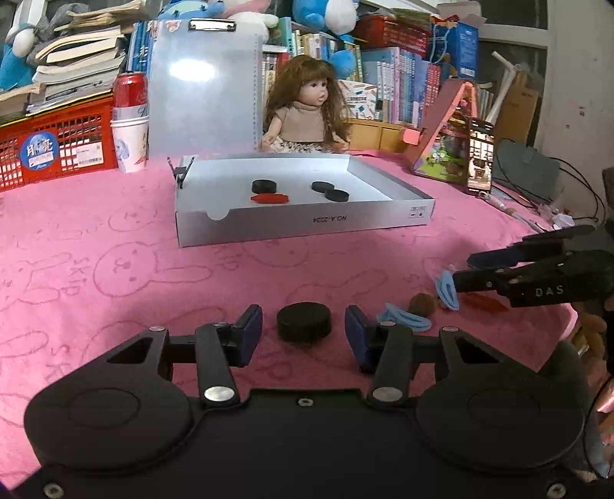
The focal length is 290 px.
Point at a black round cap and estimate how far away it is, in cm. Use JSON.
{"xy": [306, 321], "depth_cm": 16.6}
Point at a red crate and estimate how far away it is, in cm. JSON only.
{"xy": [75, 134], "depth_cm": 39.4}
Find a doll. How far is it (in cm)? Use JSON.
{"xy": [306, 103], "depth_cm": 52.3}
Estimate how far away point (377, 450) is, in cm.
4.3
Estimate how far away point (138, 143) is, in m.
0.426
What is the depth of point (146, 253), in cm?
22.9
